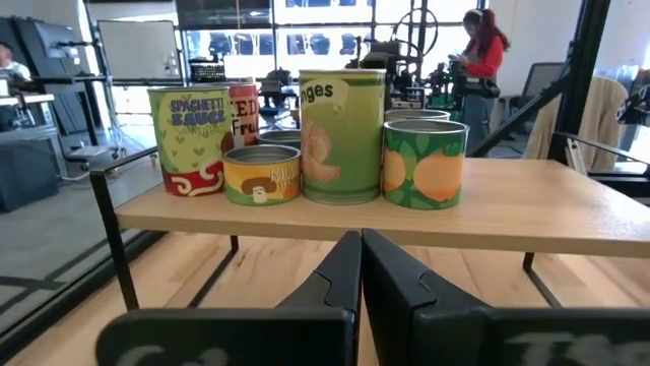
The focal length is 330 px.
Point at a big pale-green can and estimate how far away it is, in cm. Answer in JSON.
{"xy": [341, 93], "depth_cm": 23.1}
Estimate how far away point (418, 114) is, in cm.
34.9
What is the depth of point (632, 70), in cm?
339.7
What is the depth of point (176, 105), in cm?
24.6
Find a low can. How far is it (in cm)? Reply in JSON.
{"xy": [262, 166], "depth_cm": 24.9}
